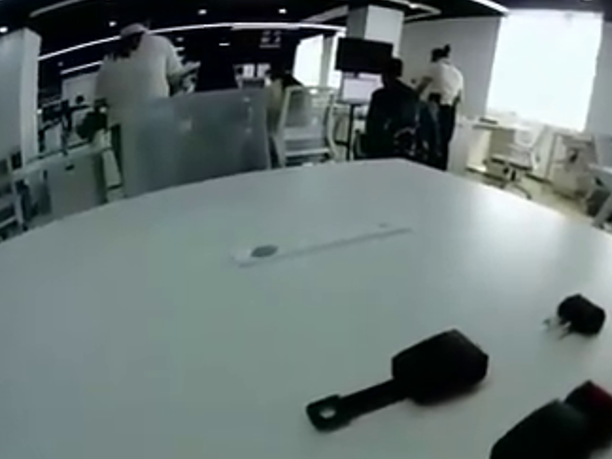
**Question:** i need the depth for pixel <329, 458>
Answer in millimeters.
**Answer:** Approximately 246 mm

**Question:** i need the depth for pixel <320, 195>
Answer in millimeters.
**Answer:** Approximately 847 mm

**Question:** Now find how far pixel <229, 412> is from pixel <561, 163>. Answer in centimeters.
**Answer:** Approximately 444.9 cm

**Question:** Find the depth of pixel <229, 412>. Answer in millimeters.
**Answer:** Approximately 296 mm

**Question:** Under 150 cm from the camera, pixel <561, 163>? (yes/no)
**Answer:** No

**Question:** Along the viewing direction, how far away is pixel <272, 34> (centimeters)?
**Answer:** Approximately 625.2 cm

